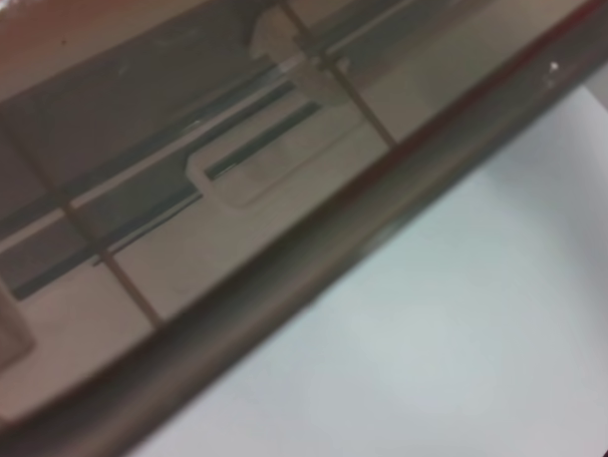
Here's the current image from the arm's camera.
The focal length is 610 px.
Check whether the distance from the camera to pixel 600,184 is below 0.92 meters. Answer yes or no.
yes

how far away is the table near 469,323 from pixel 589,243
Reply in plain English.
Somewhere around 0.104 meters.

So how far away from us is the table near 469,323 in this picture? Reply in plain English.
Roughly 0.380 meters.

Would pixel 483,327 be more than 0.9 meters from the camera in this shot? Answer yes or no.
no

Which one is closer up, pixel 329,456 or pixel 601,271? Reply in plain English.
Pixel 329,456 is nearer the lens.

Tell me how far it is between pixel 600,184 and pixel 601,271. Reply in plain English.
Close to 0.060 meters.

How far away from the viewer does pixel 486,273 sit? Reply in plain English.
I'd estimate 0.388 meters.

